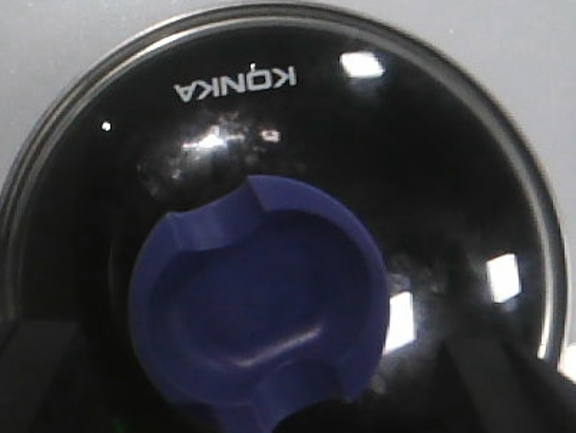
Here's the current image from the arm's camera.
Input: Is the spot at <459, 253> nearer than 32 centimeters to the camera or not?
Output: Yes.
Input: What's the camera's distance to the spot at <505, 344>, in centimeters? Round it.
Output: 11
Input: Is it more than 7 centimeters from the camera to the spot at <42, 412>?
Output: Yes.
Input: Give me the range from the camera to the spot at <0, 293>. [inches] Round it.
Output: 8
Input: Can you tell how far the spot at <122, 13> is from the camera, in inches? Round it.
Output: 12
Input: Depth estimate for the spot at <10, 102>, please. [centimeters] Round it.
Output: 30
